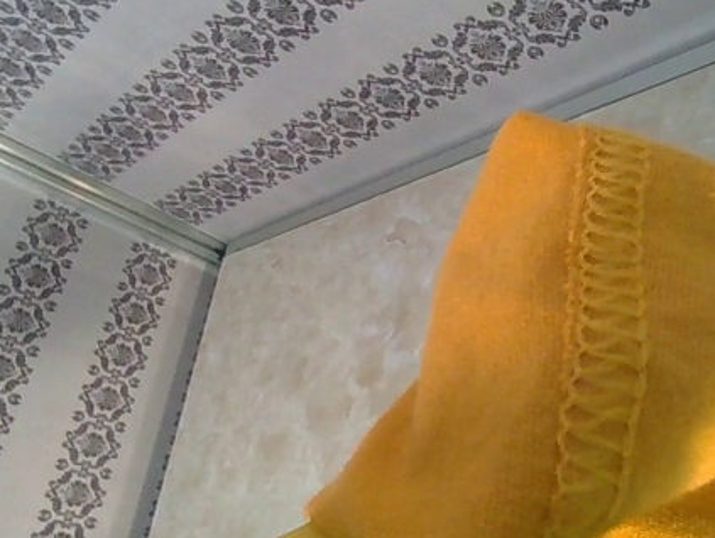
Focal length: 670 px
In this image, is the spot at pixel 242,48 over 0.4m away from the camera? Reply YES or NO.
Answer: YES
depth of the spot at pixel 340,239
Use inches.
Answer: Depth: 29.3in.
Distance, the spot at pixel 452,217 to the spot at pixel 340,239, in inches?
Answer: Roughly 6.6in.
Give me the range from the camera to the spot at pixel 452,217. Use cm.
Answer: I'd estimate 61.7cm.
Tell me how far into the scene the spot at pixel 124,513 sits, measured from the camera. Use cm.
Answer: The spot at pixel 124,513 sits about 86.7cm away.
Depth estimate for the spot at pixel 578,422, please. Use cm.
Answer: About 6.3cm from the camera.
